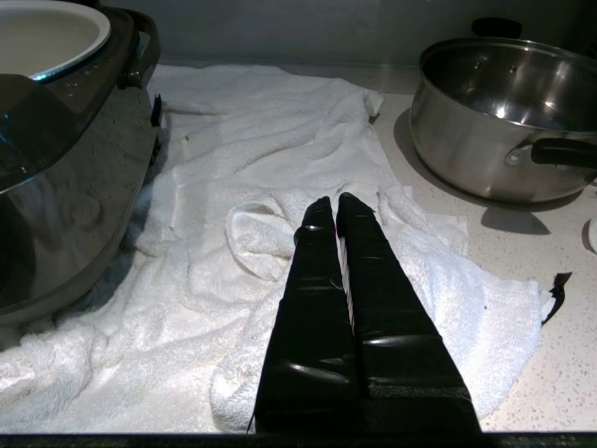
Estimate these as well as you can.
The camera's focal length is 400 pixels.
> please estimate depth for the spot at pixel <79, 170>
27.1 cm.
> How much is the distance from the spot at pixel <577, 71> to the spot at pixel <300, 56>?
39.5 cm.
> How far apart, point to point, are the spot at pixel <436, 25> and the spot at pixel <79, 170>?
56.3 cm.
> Does the spot at pixel <183, 81> appear closer to the camera than the spot at pixel <134, 391> in this picture?
No.
